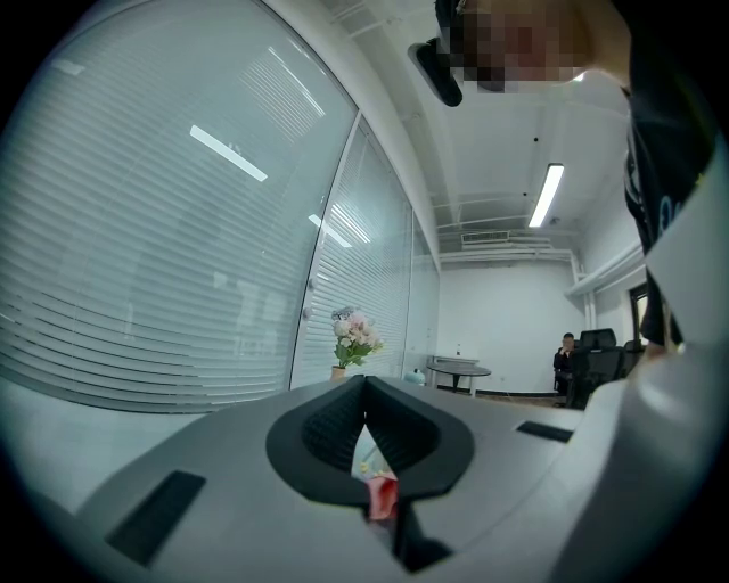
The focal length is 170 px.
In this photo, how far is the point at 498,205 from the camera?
93.17 inches

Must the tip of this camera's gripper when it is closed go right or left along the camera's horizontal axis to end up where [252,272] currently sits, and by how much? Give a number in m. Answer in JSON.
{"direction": "left", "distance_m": 0.293}

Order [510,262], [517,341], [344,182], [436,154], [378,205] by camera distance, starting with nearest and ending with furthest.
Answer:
[344,182]
[378,205]
[436,154]
[517,341]
[510,262]

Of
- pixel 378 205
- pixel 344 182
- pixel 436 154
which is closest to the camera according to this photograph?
pixel 344 182

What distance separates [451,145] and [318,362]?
2.707 meters

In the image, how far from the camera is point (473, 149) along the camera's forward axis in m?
1.655

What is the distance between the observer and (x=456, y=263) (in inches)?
134.38

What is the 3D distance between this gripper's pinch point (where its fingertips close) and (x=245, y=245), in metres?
0.441

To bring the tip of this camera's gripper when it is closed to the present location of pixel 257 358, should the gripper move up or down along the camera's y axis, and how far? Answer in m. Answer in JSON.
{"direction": "down", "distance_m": 0.126}

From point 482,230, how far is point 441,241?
34.25 inches

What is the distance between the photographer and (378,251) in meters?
0.995

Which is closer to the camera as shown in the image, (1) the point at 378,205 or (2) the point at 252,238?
(2) the point at 252,238

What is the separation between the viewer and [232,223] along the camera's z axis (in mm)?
345

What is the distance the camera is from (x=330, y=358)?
2.059 feet

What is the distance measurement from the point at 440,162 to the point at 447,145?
0.917 ft

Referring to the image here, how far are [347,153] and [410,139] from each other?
1914 mm

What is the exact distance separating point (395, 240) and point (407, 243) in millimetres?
303

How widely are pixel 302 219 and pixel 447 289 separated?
342.4 cm

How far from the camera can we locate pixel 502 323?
2.627 meters

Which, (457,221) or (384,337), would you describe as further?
(457,221)

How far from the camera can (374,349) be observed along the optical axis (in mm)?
514

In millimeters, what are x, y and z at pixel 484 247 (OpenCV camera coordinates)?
(2310, -833, 2802)

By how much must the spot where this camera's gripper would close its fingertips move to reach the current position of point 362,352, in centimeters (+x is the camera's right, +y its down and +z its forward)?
(-0.7, 12.0, 36.0)

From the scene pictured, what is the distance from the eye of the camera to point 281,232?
0.468m

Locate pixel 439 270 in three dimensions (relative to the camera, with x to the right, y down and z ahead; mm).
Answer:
(1539, -425, 3273)

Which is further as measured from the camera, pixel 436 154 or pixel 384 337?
pixel 436 154

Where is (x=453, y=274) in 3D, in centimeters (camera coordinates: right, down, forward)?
(192.5, -35.0, 336.3)
